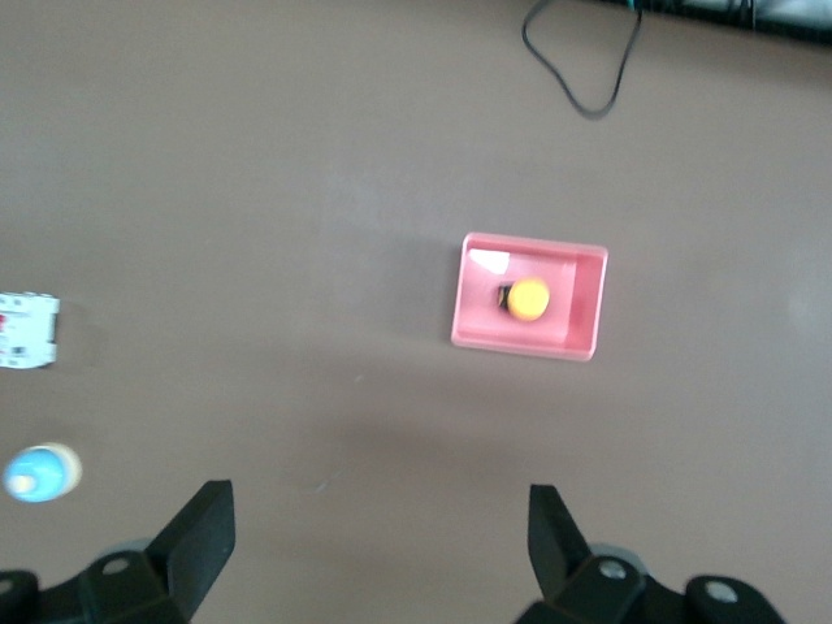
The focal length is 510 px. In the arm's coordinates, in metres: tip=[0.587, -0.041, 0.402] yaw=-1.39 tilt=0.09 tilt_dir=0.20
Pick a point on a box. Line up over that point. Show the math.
Box: at (521, 343)
Where the gripper would land: (407, 355)
Gap right in the image ≈ 0.122 m
Gap up in the image ≈ 0.015 m
Image right, in the arm's axes = (cos(yaw), sin(yaw)) = (cos(-1.39), sin(-1.39)) = (0.180, -0.984)
Image up, in the arm's axes = (-sin(yaw), cos(yaw)) = (0.984, 0.180)
Move = gap right × image right + gap up × image up = 0.122 × (0.180, -0.984) + 0.015 × (0.984, 0.180) = (0.037, -0.117) m
Goal = tip + move = (0.587, -0.041) + (0.037, -0.117) = (0.624, -0.158) m
Length of the move = √(0.037² + (-0.117)²) = 0.123 m
Lined up before the move (within 0.02 m)? 0.123 ≥ 0.02, so no
